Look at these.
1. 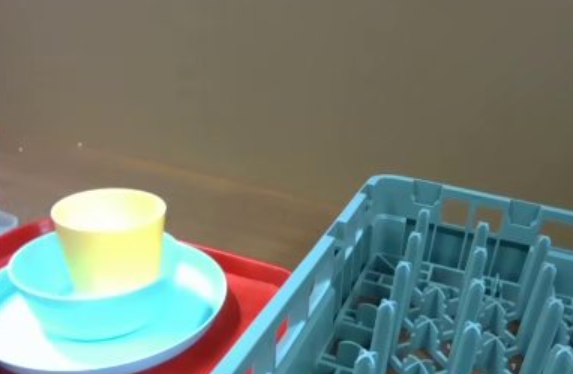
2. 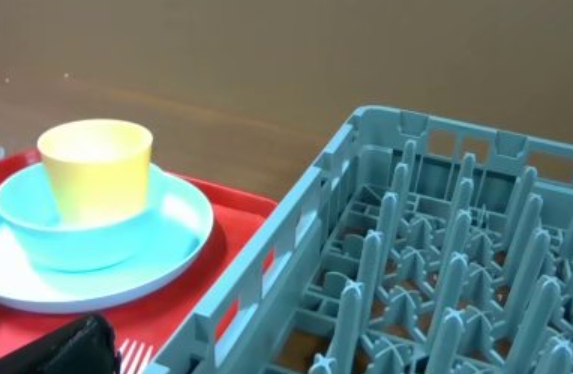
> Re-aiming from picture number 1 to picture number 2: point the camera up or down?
Down.
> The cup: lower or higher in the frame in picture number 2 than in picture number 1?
Higher.
